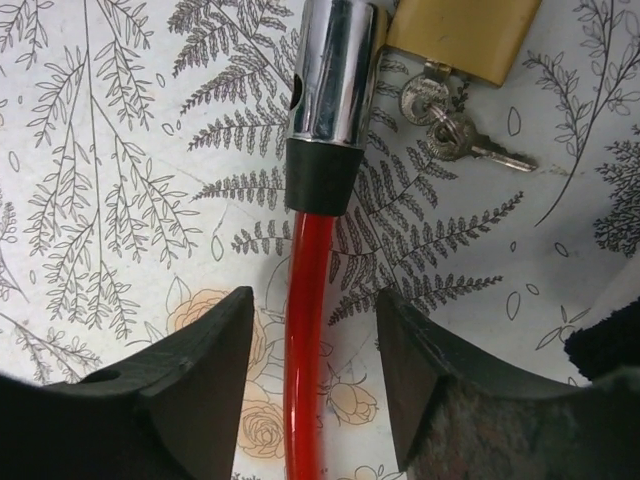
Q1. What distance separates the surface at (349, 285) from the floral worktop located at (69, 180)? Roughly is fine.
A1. The estimated distance from the floral worktop located at (69, 180) to the surface at (349, 285) is 12 centimetres.

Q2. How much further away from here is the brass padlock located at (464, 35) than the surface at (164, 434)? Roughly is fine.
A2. From the viewpoint, the brass padlock located at (464, 35) is farther than the surface at (164, 434) by approximately 6 centimetres.

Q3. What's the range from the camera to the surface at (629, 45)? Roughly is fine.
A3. From where the picture was taken, the surface at (629, 45) is about 12 centimetres away.

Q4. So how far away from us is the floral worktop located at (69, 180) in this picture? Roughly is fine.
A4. In camera coordinates, the floral worktop located at (69, 180) has a depth of 17 centimetres.

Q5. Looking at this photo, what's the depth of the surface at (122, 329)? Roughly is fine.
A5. The camera is separated from the surface at (122, 329) by 17 centimetres.

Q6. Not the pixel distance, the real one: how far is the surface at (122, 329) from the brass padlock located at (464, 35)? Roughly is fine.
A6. The surface at (122, 329) and the brass padlock located at (464, 35) sit about 16 centimetres from each other.

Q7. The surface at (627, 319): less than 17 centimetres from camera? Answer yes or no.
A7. yes

